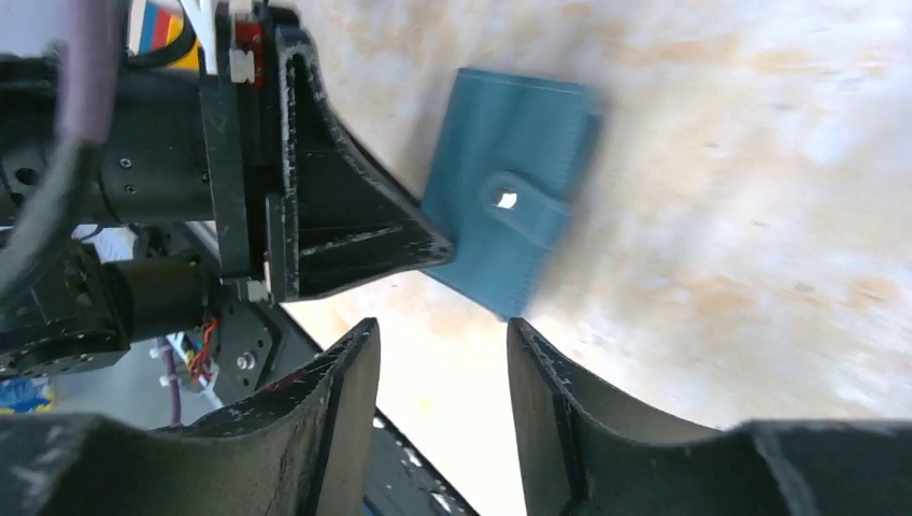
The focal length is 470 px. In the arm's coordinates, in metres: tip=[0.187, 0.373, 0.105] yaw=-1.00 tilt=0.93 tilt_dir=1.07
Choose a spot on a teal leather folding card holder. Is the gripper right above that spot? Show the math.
Teal leather folding card holder: at (521, 123)
Where the gripper would land: (533, 294)
Offset right in the image ~ -0.005 m
Offset up in the image ~ 0.076 m
Image right, in the arm's axes = (cos(yaw), sin(yaw)) = (cos(-1.00), sin(-1.00)) = (0.540, -0.841)
Image up, in the arm's axes = (-sin(yaw), cos(yaw)) = (0.841, 0.540)
Move = offset right * image right + offset up * image up = -0.005 * (0.540, -0.841) + 0.076 * (0.841, 0.540) = (0.061, 0.045) m
Goal = tip + move = (0.187, 0.373) + (0.061, 0.045) = (0.248, 0.418) m
Distance to move = sqrt(0.061**2 + 0.045**2) = 0.076 m
Lined up (within 0.02 m)? 0.076 >= 0.02, so no
